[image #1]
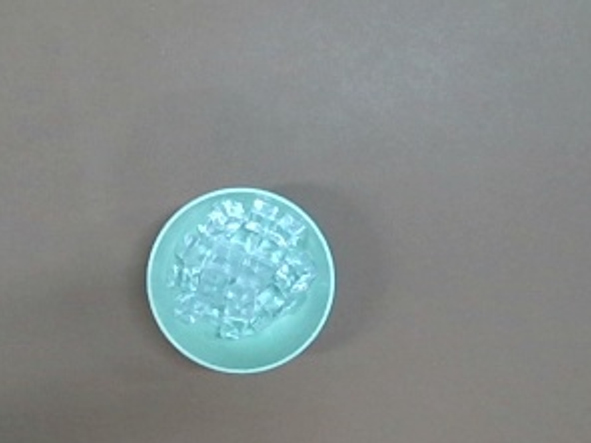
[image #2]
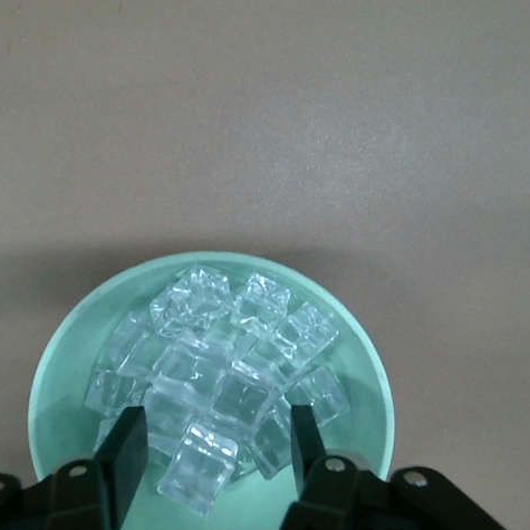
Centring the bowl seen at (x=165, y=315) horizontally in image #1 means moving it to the right.
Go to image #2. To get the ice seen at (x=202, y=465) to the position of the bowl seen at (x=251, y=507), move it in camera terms 2cm right, 2cm down and 1cm forward.
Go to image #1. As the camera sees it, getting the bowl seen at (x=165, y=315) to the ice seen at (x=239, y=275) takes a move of 5cm right, 3cm up and 1cm forward.
